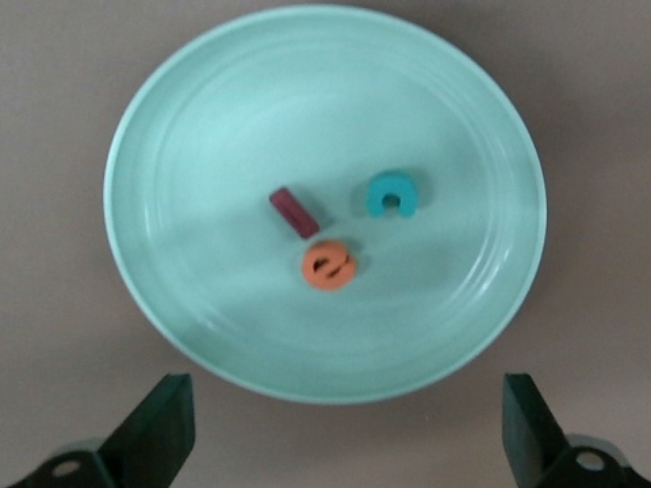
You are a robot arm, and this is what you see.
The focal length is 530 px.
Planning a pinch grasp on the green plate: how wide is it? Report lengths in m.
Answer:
0.193 metres.
